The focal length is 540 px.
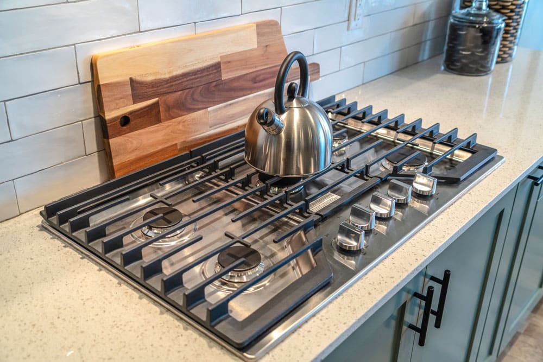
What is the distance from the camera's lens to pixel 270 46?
1444 mm

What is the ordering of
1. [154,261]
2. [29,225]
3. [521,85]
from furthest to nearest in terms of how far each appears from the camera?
[521,85]
[29,225]
[154,261]

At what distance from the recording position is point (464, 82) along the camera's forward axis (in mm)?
1938

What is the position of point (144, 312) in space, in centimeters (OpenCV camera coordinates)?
(-19, 20, 82)

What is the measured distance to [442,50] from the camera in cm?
231

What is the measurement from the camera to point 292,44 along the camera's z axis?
1.56m

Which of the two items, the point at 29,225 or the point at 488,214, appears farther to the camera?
the point at 488,214

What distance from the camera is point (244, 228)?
1.05m

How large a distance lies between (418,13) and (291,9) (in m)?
0.76

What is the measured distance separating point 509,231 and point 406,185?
1.66 feet

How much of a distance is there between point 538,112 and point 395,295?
3.37 feet

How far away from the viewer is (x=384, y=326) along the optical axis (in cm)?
98

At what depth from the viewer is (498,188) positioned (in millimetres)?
1210

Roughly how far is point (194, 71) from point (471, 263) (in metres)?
0.80

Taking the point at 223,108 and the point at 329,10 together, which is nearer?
the point at 223,108

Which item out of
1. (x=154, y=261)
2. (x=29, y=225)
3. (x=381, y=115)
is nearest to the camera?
(x=154, y=261)

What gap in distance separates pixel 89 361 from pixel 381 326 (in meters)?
0.50

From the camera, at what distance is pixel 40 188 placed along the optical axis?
3.61 ft

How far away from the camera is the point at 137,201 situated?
1.13m

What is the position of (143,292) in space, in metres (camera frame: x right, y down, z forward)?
(-0.21, 0.18, 0.86)

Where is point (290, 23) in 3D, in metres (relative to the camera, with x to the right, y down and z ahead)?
(0.05, -0.45, 1.53)

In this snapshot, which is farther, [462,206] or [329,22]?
[329,22]

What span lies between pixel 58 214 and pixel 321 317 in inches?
20.9
